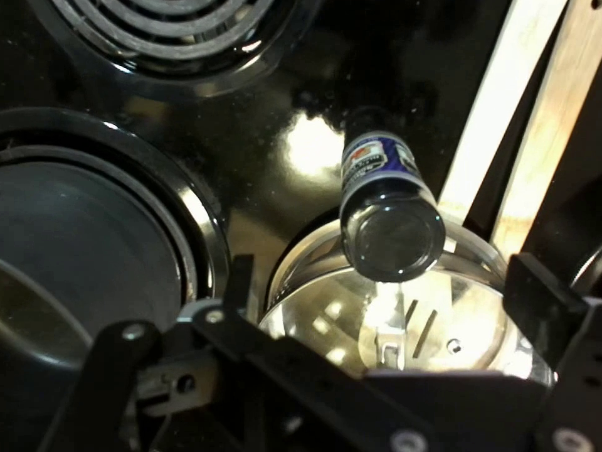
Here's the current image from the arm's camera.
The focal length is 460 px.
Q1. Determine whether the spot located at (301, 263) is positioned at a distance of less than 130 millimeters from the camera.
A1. No.

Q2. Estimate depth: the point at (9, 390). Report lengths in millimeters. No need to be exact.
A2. 341 millimeters.

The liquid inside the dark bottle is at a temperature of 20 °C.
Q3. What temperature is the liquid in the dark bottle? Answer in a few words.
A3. 20 °C

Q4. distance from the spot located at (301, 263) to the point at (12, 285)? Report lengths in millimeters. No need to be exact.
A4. 217 millimeters.

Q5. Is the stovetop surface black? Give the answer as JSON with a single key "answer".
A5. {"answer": "yes"}

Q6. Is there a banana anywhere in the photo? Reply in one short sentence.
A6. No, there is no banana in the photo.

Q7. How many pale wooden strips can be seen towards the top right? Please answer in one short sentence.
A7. There are two pale wooden strips.

